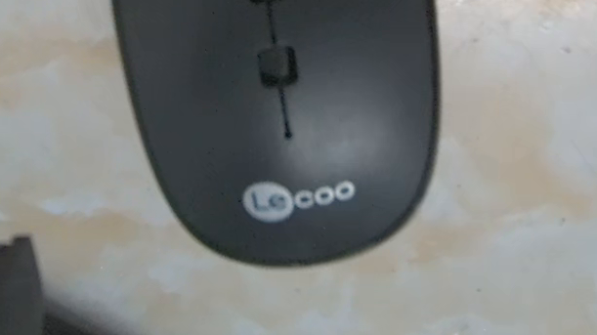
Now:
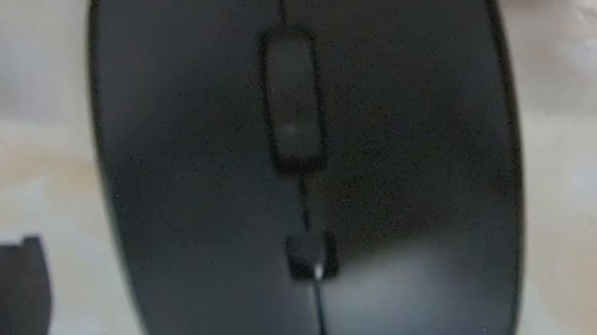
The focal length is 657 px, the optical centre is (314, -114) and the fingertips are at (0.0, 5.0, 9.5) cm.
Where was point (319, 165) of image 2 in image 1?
out of view
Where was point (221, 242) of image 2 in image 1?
[208, 60]
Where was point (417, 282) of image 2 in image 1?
[354, 88]
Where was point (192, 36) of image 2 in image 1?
out of view
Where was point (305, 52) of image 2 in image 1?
out of view
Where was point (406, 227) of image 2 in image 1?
[345, 43]
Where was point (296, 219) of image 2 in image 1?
[265, 37]
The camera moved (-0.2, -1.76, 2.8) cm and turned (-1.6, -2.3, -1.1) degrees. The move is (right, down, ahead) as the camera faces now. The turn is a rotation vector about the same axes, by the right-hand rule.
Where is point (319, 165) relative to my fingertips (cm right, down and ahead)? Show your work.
In image 1: out of view, so can't triangulate
Depth: about 8.1 cm
Right of the camera: about 0.1 cm
Down from the camera: about 3.2 cm
Offset = (right, down, depth) - fingertips = (0.1, 3.2, 8.1) - (0.0, 5.0, 9.5) = (0.1, -1.8, -1.4) cm
Between the fingers? no
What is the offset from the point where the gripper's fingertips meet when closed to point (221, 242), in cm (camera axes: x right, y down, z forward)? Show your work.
In image 1: (208, 60)
Lens distortion: small
With the camera's turn undone = (208, 60) rotated by (1.6, 2.3, 1.1) degrees = (232, 38)
Parallax in y = 38 - 242 = -204 px
Pixels from centre = 38 - (-114) = 152 px
Depth = (focal length * move down - pixels from centre * move ahead) / parallax = (657 * (-1.76) - 152 * 2.8) / (-204) = (-1156.32 - 425.6) / (-204) = -1581.92 / (-204) = 7.8 cm
Right of the camera: about -1.1 cm
Down from the camera: about 4.0 cm
Offset = (right, down, depth) - fingertips = (-1.1, 4.0, 7.8) - (0.0, 5.0, 9.5) = (-1.1, -1.0, -1.7) cm
Between the fingers? maybe
